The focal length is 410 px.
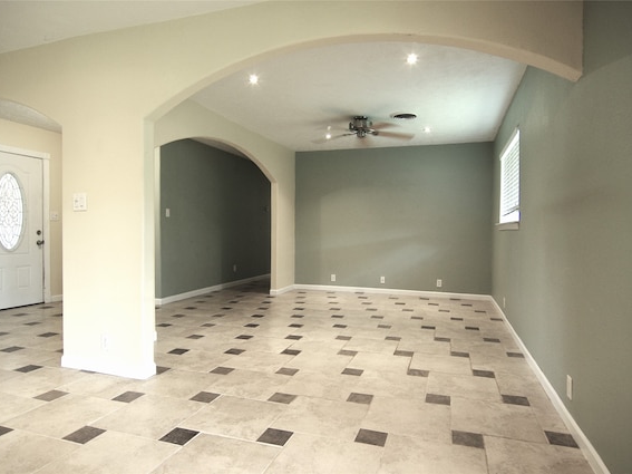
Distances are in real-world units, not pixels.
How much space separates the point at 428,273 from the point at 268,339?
13.1 feet

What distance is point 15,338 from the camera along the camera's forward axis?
14.3 feet

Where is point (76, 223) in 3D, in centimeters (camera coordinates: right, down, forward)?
(-197, -11, 338)

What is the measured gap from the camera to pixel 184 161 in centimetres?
700

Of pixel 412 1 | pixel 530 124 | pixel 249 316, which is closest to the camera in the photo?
pixel 412 1

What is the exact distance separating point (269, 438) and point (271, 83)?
3342 mm

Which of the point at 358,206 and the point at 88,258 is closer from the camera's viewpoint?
the point at 88,258

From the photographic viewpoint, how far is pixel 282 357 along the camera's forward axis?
3.82 m

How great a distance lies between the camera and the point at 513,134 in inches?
184

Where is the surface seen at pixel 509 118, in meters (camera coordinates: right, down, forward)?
(2.37, -1.44, 5.06)

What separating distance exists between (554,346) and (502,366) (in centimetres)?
88

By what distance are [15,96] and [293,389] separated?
343cm

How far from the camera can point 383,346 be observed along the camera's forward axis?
4216 mm

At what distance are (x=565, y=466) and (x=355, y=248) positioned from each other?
5.91 m

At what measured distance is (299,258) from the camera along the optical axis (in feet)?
26.8

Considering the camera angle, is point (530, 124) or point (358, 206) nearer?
point (530, 124)

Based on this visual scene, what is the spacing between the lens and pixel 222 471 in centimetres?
200

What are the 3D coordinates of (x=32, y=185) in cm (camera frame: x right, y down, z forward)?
(-424, -77, 617)

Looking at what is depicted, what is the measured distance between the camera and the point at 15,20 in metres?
3.05

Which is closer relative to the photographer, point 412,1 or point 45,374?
point 412,1

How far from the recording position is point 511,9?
231 cm

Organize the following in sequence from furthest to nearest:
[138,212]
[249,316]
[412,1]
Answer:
1. [249,316]
2. [138,212]
3. [412,1]

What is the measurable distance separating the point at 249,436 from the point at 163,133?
3256 millimetres
